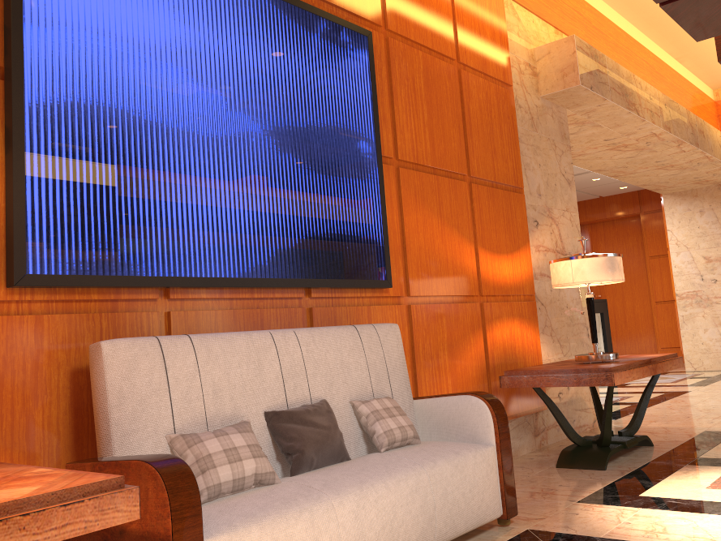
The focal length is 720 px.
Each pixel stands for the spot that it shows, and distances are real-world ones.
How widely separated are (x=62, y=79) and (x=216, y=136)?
0.69 metres

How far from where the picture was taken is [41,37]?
2.52 metres

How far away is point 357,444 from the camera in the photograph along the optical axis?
10.1 ft

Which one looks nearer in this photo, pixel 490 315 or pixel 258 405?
pixel 258 405

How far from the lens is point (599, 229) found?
44.4ft

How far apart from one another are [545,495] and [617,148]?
5.18 metres

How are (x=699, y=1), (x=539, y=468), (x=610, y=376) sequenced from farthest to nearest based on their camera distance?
(x=699, y=1) → (x=539, y=468) → (x=610, y=376)

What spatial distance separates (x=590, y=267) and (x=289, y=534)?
2810 mm

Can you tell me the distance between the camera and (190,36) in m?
3.03

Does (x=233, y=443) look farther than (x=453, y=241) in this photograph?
No

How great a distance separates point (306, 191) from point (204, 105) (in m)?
0.66

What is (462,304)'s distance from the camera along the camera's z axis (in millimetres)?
4497

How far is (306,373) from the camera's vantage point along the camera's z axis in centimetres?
298

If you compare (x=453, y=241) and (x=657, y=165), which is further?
(x=657, y=165)

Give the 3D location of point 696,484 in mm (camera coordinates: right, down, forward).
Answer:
(1722, 1096, 3692)

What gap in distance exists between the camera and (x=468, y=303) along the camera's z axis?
4.55m

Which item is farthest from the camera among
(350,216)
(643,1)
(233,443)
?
(643,1)

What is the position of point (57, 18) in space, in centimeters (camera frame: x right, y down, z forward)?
(-109, -91, 257)

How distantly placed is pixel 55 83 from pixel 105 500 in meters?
1.56

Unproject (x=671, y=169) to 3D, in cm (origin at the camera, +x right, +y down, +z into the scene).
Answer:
(408, -132, 929)

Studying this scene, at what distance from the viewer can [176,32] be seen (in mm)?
2970

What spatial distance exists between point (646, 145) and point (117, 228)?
6.71 metres

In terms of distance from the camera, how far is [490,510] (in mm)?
3085
